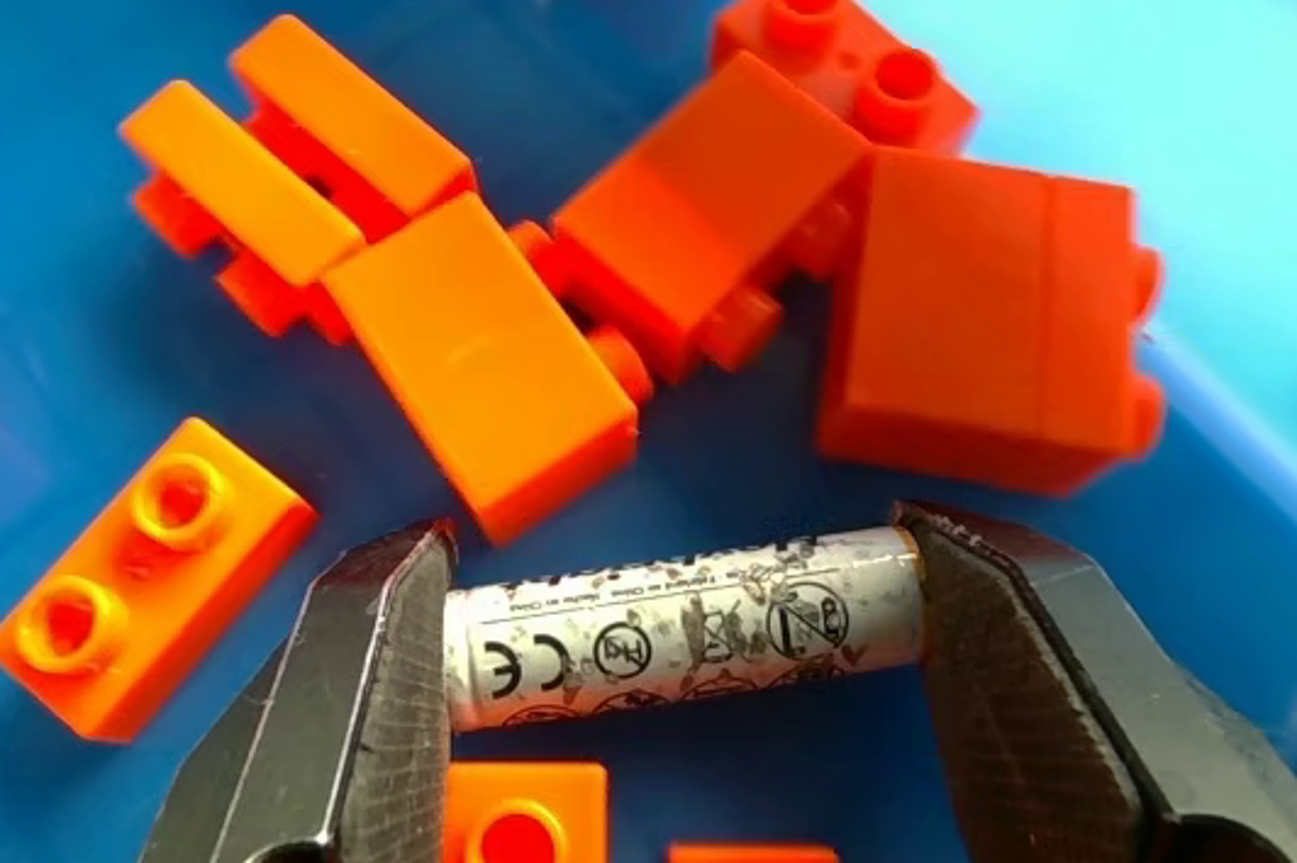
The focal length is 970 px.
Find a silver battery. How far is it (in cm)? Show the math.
Position in the image: (808, 610)
Endpoints: (446, 664), (918, 592)
Size in the image = sqrt((918 - 446)^2 + (664 - 592)^2) = 477 px
True size ≈ 4.7 cm
Distance = focal length * true size / size in the image = 970 * 4.7 / 477 = 9.6 cm
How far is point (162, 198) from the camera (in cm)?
11.1
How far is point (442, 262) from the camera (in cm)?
10.1
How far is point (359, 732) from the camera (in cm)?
6.8
